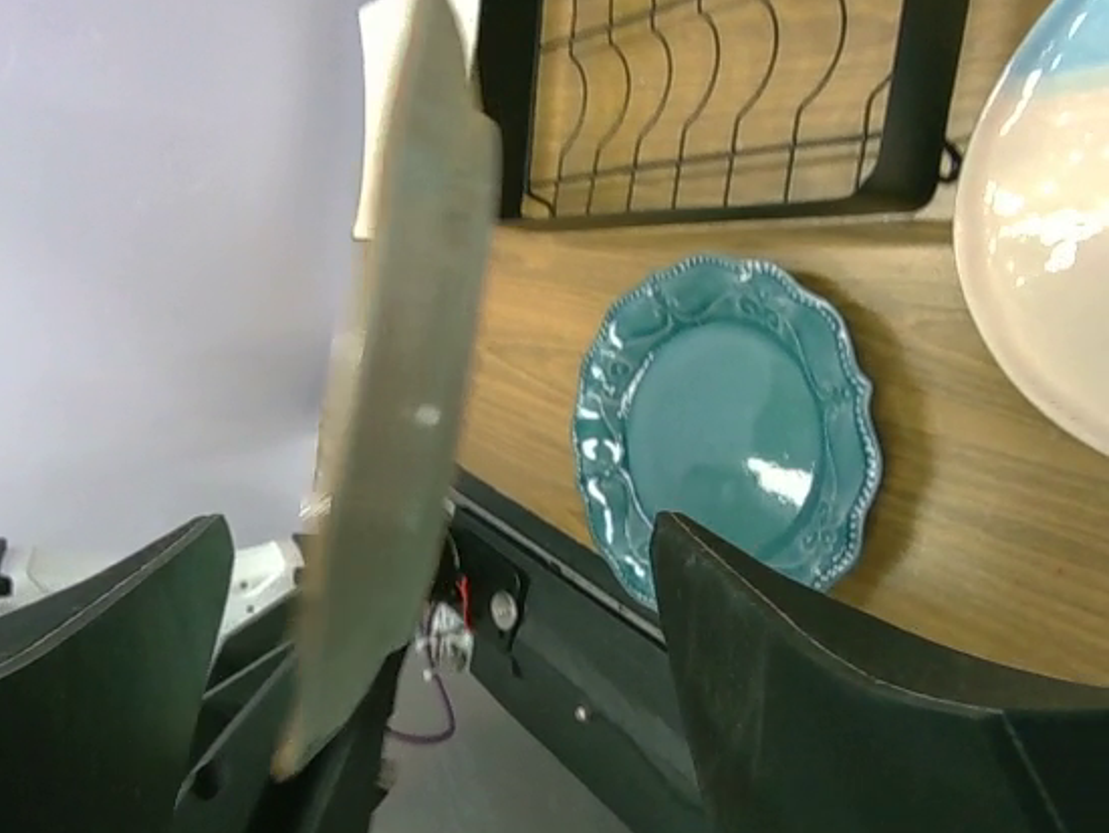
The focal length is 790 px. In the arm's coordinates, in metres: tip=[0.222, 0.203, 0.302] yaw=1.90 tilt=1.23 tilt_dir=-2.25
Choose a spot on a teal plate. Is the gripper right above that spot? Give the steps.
Teal plate: pixel (726, 390)
Where the gripper would land: (1064, 489)
Gap right in the picture ≈ -0.154 m
Gap up in the picture ≈ 0.051 m
Picture right, in the arm's axes = (cos(yaw), sin(yaw)) = (cos(1.90), sin(1.90)) = (-0.323, 0.946)
Picture up, in the arm's axes = (-sin(yaw), cos(yaw)) = (-0.946, -0.323)
Move = gap right · picture right + gap up · picture up = -0.154 · (-0.323, 0.946) + 0.051 · (-0.946, -0.323) = (0.001, -0.162) m
New position = tip + move = (0.222, 0.203) + (0.001, -0.162) = (0.223, 0.041) m
Length of the move = √(0.001² + (-0.162)²) = 0.162 m
Lined up (within 0.02 m)? 0.162 ≥ 0.02, so no
